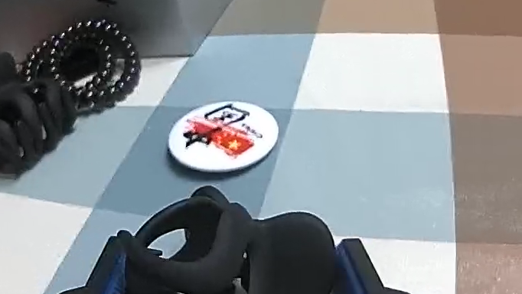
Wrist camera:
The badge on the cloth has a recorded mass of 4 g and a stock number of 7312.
Q: how far away is the checked tablecloth at 455,24 from the camera in this shot
A rough figure will do. Don't use digits.
A: Twenty-two centimetres
Q: Give your best guess for how wide the white badge at 223,136 is. A rough figure will do. Don't use digits.
A: Four centimetres
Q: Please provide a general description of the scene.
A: A white badge with a red and black design lies on a checked cloth in blue, white and brown. A string of dark, shiny beads and another black object are at the left. Black parts with touches of blue extend into view from the bottom edge.
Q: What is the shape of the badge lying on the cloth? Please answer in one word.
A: Round
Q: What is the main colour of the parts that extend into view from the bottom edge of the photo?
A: Mainly black
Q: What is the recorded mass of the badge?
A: The recorded mass of the badge is 4 g.
